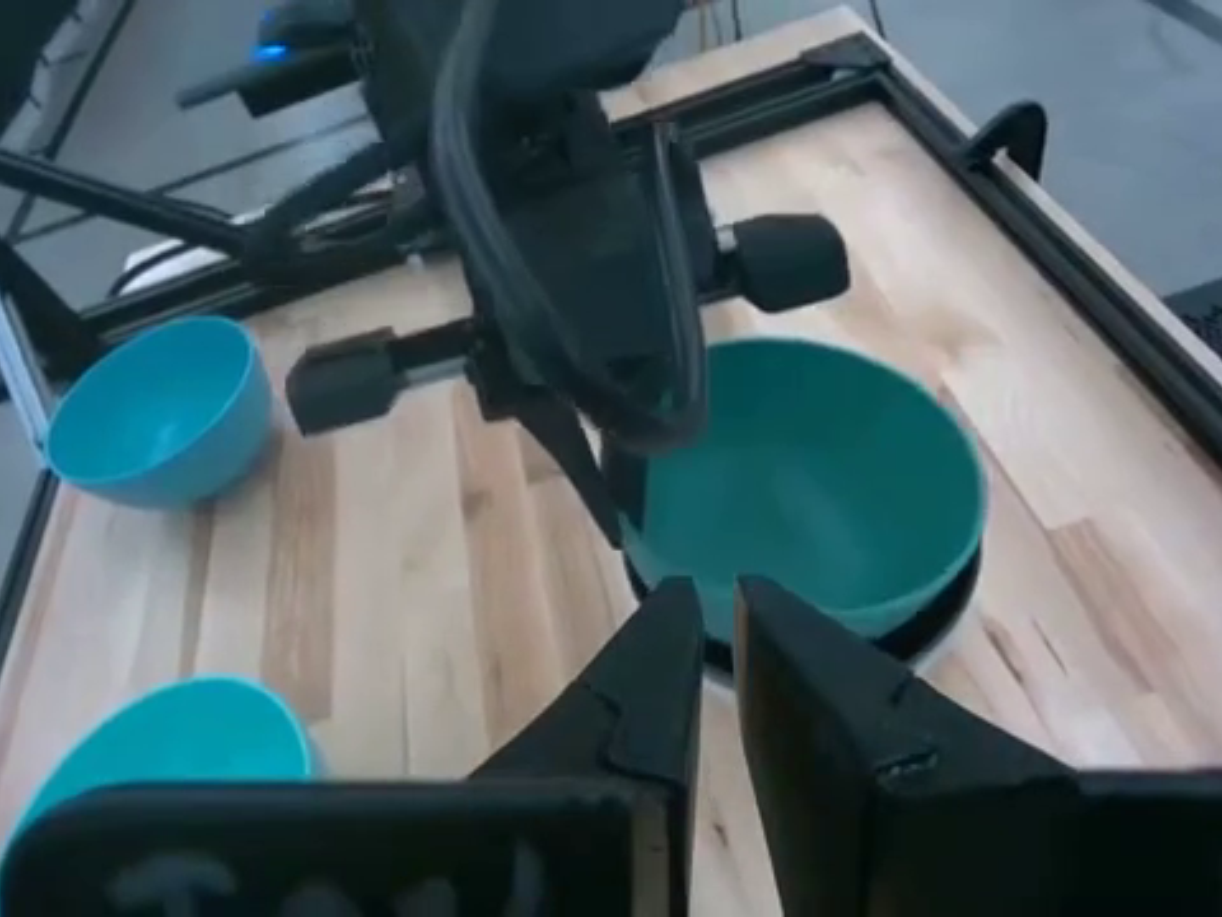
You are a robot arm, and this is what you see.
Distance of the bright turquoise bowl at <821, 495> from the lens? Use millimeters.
approx. 375 mm
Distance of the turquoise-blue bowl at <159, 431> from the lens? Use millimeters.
approx. 603 mm
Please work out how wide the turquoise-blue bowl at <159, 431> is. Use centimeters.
approx. 14.9 cm
